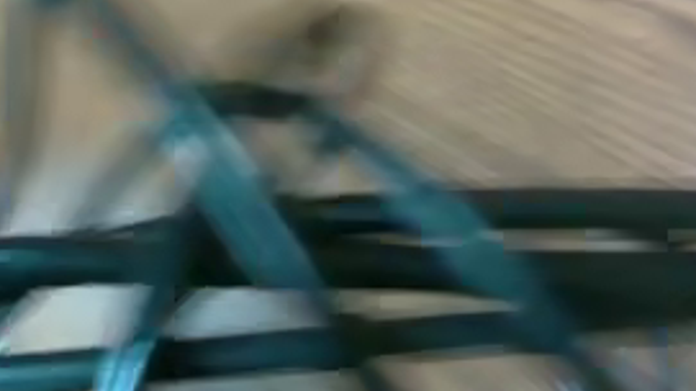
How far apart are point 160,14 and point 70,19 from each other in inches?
6.88

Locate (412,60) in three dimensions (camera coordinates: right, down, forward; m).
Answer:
(0.027, -0.062, 0.398)

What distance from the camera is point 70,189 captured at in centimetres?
65.6

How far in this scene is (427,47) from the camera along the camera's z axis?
0.393 m

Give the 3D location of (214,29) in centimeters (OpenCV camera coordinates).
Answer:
(-8.7, -10.7, 53.2)

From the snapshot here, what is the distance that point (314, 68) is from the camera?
45.0cm

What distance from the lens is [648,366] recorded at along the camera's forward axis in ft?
0.977

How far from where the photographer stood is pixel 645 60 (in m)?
0.318

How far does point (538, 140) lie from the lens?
0.343 metres

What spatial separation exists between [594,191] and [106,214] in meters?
0.386

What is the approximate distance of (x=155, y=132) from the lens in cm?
56.6

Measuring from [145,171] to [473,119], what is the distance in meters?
0.278

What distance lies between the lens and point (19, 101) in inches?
30.89

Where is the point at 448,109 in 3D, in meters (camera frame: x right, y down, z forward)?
(0.041, -0.038, 0.378)

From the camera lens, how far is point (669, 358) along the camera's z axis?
294mm
